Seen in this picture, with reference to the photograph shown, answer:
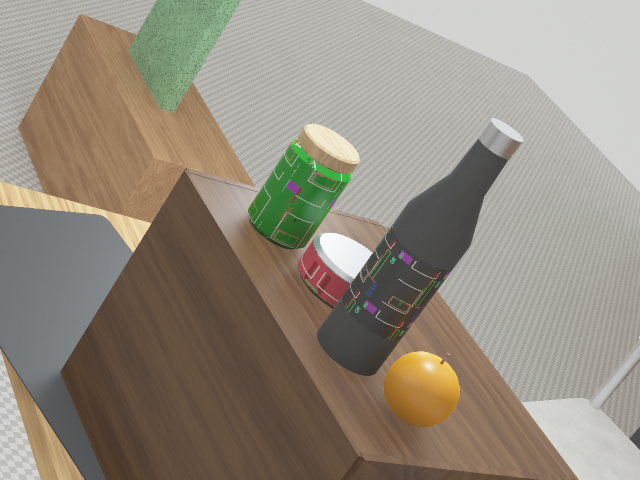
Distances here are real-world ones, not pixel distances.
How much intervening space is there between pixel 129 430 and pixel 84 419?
0.079m

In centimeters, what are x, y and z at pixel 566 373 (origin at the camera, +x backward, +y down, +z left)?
(-415.0, 42.6, -78.7)

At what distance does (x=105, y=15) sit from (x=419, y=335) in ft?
11.456

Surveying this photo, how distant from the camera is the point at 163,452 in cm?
113.8

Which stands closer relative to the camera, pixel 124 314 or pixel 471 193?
pixel 471 193

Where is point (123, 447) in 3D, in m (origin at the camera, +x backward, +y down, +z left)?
(-1.186, 0.189, 0.179)

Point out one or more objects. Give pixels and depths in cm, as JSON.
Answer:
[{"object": "jar", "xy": [303, 187], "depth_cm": 114.5}]

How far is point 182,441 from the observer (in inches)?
44.12

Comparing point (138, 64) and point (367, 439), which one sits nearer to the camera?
point (367, 439)

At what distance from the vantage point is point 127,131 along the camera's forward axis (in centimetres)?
294.3

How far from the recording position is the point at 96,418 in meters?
1.229

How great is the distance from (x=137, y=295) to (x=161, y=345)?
6.8 cm

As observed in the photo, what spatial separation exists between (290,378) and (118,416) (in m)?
0.243

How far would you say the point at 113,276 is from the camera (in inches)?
59.20

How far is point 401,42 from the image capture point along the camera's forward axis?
6.505 meters

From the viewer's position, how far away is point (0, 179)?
123.87 inches

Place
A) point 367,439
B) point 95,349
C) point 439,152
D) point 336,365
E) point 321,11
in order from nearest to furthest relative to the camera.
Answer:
point 367,439, point 336,365, point 95,349, point 439,152, point 321,11

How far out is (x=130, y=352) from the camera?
47.53 inches
